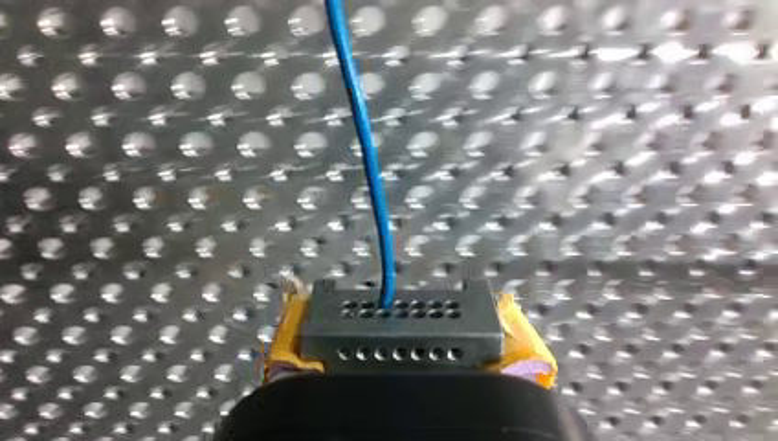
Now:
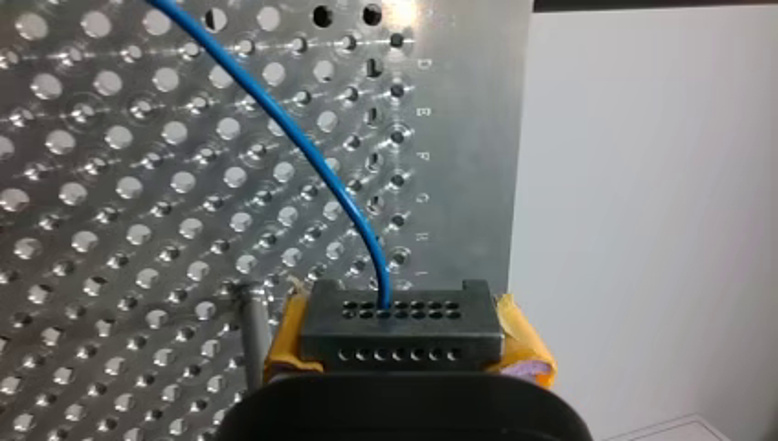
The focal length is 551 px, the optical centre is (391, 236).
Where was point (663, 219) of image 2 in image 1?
out of view
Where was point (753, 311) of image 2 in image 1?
out of view
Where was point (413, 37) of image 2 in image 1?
out of view
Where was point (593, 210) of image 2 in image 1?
out of view
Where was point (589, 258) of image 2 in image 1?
out of view
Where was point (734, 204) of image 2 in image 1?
out of view
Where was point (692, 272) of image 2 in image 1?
out of view
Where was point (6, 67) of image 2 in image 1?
out of view
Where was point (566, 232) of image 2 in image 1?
out of view
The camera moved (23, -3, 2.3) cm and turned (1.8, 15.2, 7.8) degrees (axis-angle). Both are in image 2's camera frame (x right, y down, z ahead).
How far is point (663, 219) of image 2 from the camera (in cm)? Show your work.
Same point in image 1: out of view, so can't triangulate
Estimated depth ≈ 119.6 cm
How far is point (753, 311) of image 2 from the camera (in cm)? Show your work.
Same point in image 1: out of view, so can't triangulate
Estimated depth ≈ 140.0 cm
